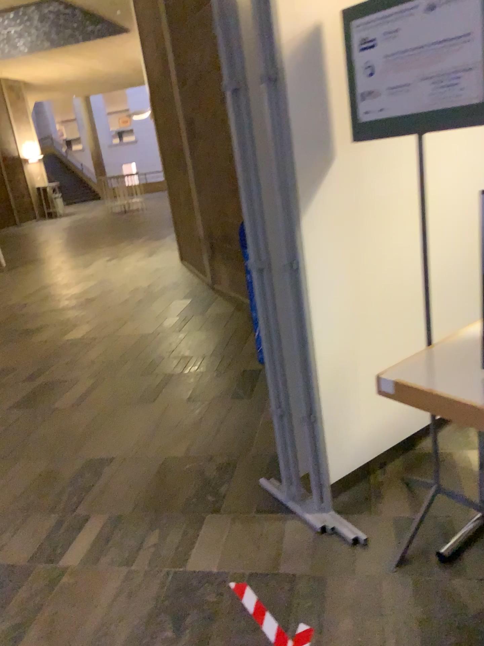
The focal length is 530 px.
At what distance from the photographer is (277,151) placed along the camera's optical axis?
1.77 meters

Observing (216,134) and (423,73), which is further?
(216,134)

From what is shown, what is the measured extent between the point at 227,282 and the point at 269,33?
3324 mm

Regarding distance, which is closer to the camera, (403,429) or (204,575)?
(204,575)

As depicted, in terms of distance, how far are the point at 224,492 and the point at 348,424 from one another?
2.18 ft

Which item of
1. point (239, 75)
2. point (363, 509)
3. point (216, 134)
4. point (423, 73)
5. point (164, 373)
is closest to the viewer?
point (423, 73)

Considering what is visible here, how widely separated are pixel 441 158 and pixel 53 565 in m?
2.25

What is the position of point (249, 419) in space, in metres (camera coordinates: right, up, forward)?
(0.05, -0.58, 2.98)

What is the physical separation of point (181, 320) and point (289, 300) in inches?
113

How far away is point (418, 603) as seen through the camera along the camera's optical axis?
1.69 m

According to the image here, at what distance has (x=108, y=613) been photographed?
185cm

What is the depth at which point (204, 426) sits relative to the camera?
2.96 metres

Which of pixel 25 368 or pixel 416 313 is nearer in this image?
pixel 416 313

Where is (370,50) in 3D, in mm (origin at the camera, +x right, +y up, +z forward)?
(399, 816, 1642)

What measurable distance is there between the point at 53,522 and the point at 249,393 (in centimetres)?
137

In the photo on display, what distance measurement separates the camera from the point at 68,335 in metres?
4.97

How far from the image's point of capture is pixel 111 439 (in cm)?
299

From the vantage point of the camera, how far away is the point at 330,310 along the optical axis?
194 cm

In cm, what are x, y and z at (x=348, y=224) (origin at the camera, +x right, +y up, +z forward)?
(38, 33, 191)

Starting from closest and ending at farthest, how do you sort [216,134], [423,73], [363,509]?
1. [423,73]
2. [363,509]
3. [216,134]

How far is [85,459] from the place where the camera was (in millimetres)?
2816

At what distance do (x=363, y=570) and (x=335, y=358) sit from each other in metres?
0.74

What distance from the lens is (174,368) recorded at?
12.5 feet
